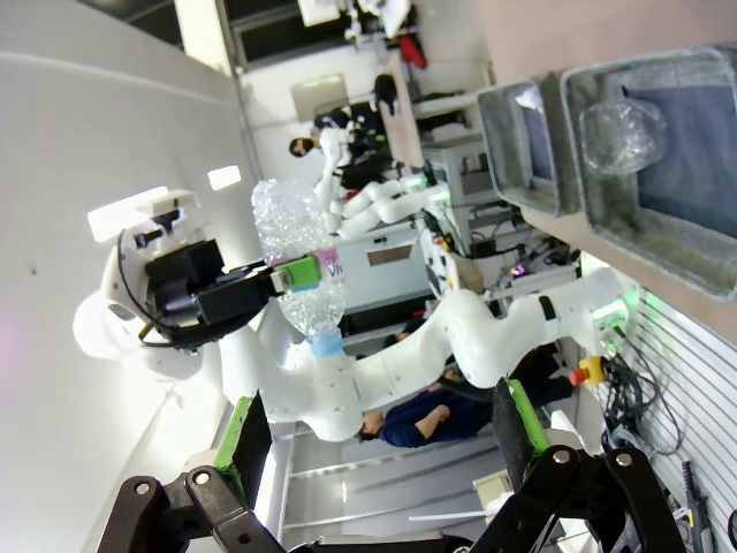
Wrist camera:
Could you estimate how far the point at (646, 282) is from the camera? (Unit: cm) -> 51.0 cm.
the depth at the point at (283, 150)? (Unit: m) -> 5.736 m.
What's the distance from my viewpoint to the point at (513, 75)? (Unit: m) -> 0.749 m.
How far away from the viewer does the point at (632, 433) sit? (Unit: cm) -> 80.1 cm.
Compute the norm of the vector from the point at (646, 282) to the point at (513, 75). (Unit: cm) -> 49.9 cm.
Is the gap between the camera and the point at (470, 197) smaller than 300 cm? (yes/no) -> Yes.
